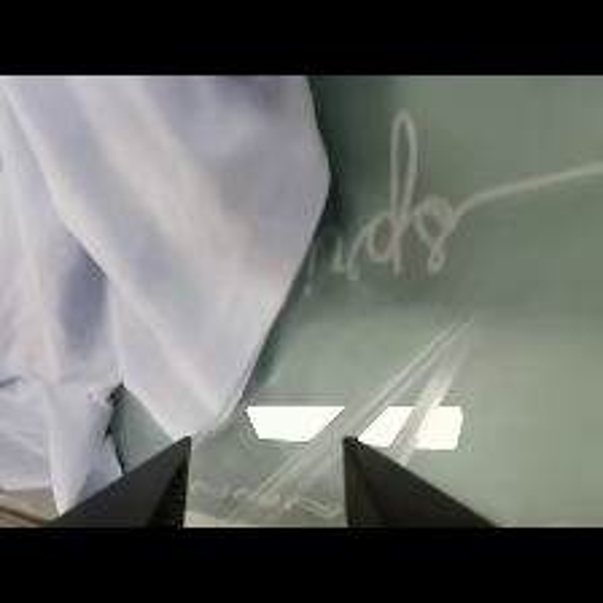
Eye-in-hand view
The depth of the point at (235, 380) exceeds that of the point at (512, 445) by 0.059 m.
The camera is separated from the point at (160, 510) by 0.154 m.
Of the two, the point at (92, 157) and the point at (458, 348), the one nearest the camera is the point at (458, 348).
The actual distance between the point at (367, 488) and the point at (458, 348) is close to 0.055 m.
